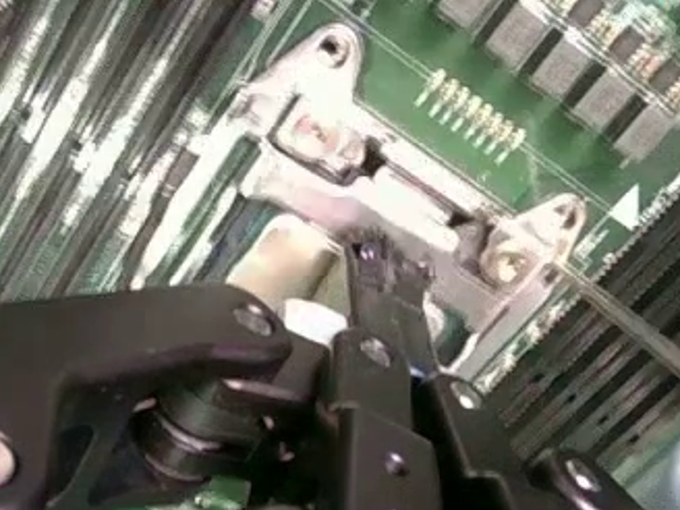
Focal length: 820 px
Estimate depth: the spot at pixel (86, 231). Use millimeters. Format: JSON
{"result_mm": 159}

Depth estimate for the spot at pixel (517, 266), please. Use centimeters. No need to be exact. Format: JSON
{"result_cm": 16}

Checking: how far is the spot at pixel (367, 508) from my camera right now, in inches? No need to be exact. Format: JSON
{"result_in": 3}

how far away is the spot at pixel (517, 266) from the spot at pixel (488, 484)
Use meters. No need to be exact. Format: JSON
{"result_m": 0.07}

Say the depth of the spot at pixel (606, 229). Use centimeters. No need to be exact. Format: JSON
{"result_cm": 17}

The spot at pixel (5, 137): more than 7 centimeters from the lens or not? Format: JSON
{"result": true}

